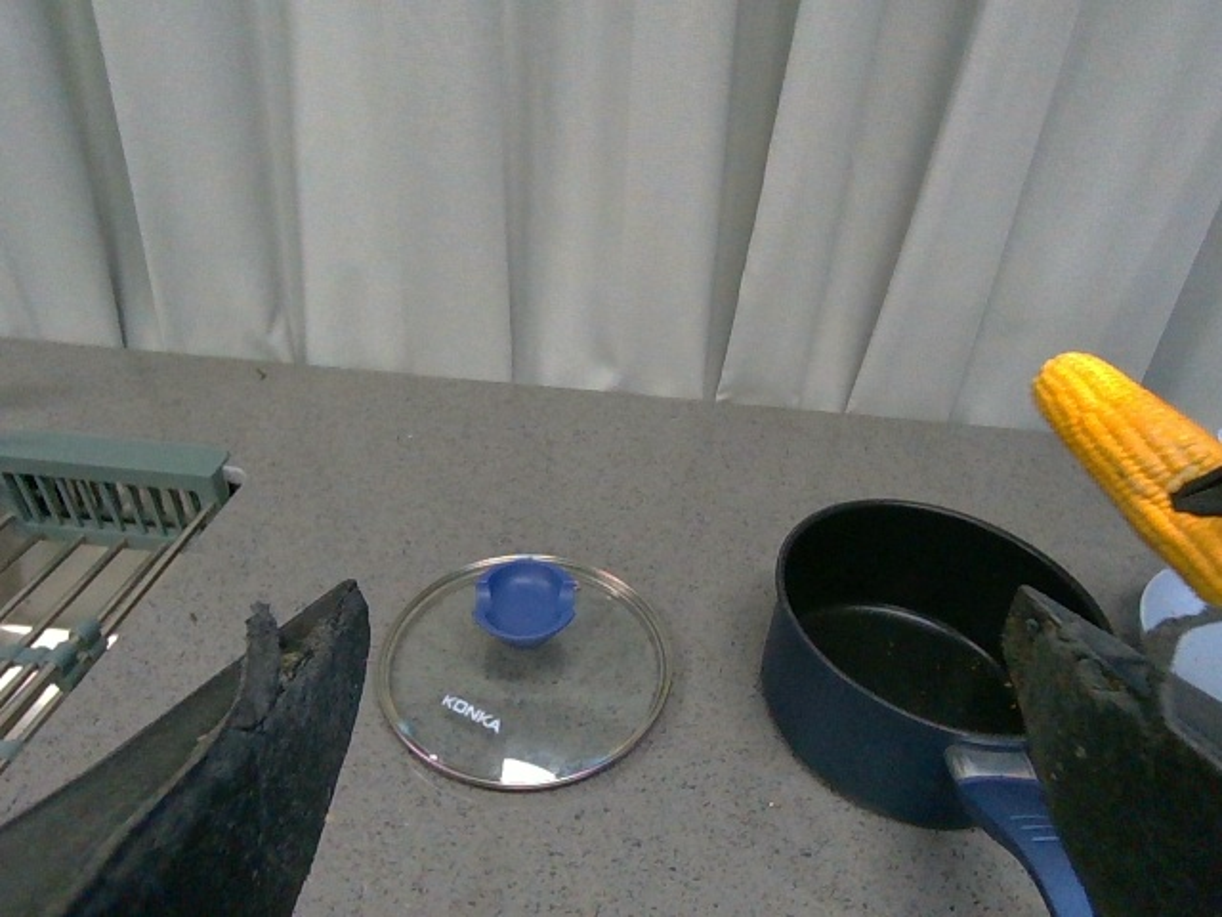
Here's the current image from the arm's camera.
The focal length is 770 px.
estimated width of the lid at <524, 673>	16.9cm.
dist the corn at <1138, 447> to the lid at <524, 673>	32.2cm.
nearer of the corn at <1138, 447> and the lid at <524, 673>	The corn.
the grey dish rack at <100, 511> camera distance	63.1cm.
